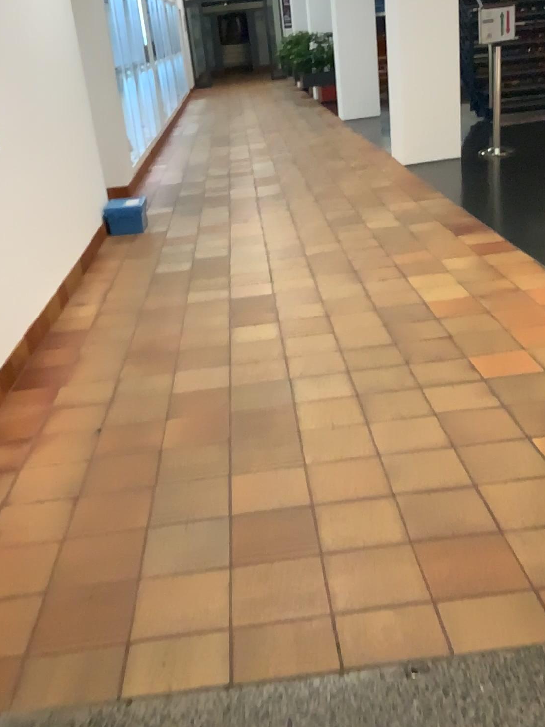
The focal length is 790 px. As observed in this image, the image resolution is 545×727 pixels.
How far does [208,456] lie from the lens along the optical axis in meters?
2.79

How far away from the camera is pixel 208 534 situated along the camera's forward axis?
2345 millimetres

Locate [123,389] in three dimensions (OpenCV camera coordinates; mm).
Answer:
(-639, 111, 3414)

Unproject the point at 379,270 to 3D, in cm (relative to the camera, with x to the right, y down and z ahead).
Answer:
(62, -54, 456)

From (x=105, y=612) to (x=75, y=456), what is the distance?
93 cm

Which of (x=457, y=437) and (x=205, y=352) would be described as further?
(x=205, y=352)

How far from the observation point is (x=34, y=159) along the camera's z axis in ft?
14.3

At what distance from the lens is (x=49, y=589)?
2191 mm

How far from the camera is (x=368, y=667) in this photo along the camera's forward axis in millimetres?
1796

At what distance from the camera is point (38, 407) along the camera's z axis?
3.33 meters

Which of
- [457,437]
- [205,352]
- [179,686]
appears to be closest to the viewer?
[179,686]

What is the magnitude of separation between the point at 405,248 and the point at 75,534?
3129mm

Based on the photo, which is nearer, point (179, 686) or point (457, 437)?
point (179, 686)

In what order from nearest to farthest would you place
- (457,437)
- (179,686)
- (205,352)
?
(179,686) < (457,437) < (205,352)

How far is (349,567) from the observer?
212 centimetres

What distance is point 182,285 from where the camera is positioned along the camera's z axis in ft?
15.5

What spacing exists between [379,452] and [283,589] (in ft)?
2.46

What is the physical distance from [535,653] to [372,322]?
220 cm

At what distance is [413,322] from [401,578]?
1.88m

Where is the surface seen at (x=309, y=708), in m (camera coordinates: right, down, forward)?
(0.08, 0.73, 1.69)

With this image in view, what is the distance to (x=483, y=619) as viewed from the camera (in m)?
1.89

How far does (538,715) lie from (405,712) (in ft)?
0.89
